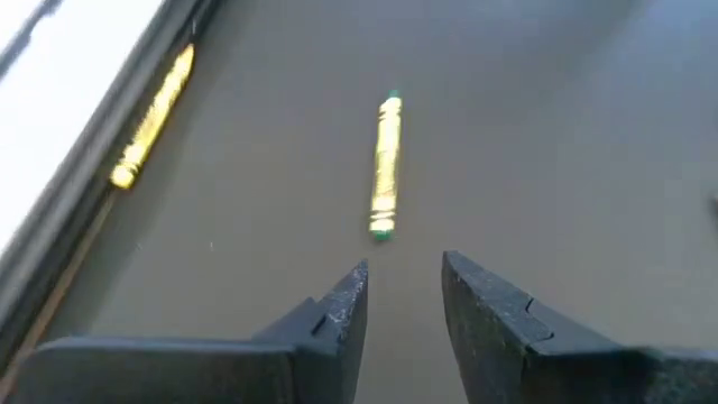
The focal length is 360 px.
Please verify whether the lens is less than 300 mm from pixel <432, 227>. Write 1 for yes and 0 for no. 1
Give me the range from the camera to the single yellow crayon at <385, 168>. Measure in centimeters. about 19.8 cm
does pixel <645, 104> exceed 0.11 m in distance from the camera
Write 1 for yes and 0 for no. 1
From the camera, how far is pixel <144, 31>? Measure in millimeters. about 207 mm
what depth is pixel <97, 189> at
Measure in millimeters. about 180 mm
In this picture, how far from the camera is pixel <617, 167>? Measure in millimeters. about 207 mm
